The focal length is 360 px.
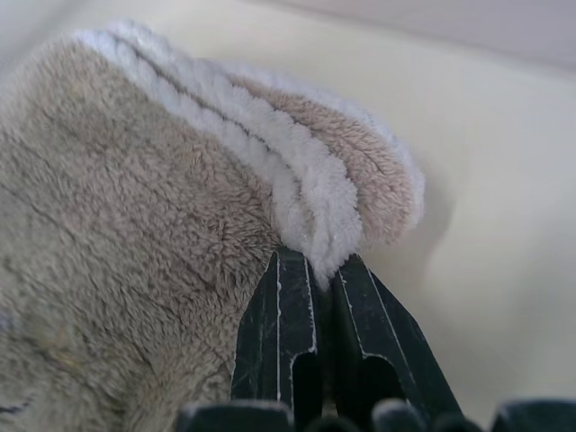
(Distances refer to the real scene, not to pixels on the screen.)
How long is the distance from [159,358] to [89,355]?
0.051 feet

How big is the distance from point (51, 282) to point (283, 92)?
7.7cm

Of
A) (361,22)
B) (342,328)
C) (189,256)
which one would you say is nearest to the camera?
(342,328)

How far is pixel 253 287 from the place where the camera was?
8.6 cm

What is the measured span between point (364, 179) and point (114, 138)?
0.069 m

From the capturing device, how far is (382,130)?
95 mm

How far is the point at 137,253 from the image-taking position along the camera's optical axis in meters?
0.088

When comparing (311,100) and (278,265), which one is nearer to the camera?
(278,265)

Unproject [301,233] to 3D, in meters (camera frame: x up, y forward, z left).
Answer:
(-0.004, 0.082, -0.004)

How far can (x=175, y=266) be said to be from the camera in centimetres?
8.8

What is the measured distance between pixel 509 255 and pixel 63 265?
0.118 m

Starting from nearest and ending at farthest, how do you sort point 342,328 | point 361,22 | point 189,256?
point 342,328, point 189,256, point 361,22

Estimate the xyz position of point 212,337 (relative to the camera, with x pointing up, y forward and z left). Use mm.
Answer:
(-28, 81, 16)

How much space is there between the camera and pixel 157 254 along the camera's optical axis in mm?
88

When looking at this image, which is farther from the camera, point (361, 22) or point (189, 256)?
point (361, 22)

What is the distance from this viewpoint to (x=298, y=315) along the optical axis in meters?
0.064

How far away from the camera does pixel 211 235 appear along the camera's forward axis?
90mm

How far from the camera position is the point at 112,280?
0.085 metres

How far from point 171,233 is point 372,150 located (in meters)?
0.056

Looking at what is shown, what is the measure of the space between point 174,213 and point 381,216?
0.174 feet

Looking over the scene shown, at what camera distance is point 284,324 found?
6.2 centimetres

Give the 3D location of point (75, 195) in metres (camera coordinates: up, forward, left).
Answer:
(0.005, 0.092, 0.054)

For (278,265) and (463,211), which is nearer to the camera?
(278,265)
